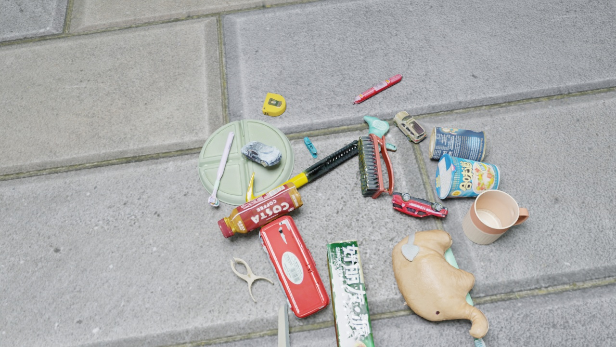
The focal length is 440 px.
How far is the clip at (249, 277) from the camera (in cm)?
90.8
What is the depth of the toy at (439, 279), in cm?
84.7
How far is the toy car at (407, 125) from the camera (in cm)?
104.8
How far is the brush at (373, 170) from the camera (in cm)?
98.2
